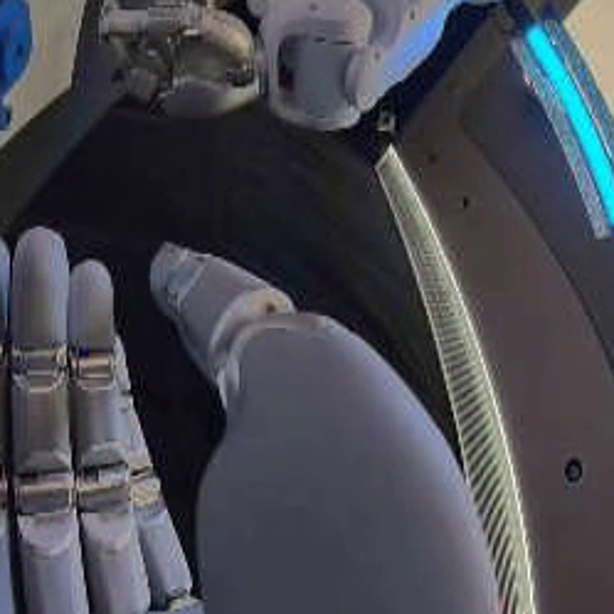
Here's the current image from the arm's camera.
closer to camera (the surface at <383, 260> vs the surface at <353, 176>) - The surface at <383, 260>
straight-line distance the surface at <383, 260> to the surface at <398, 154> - 4.6 feet
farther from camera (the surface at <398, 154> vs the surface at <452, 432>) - The surface at <398, 154>
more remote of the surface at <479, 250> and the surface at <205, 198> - The surface at <479, 250>
